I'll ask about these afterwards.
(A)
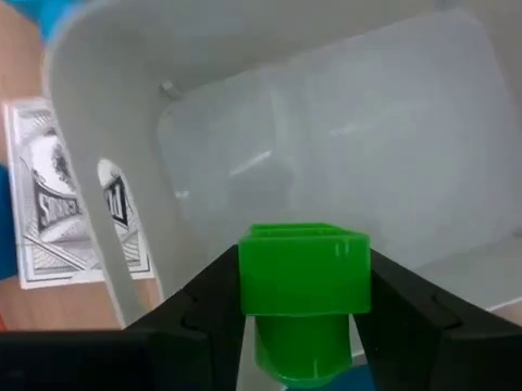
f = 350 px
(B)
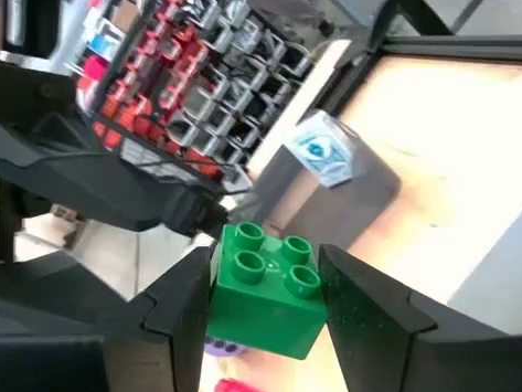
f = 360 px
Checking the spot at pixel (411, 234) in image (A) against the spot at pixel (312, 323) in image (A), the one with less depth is the spot at pixel (312, 323) in image (A).
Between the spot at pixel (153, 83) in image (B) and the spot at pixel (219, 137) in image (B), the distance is 495 mm.
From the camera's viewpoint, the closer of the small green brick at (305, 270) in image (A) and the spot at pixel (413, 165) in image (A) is the small green brick at (305, 270) in image (A).
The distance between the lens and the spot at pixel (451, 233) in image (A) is 177 mm.
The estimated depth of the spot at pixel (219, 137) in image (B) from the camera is 2164 mm.
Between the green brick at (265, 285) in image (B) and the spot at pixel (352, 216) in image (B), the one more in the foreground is the green brick at (265, 285) in image (B).
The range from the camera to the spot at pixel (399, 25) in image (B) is 534 mm.
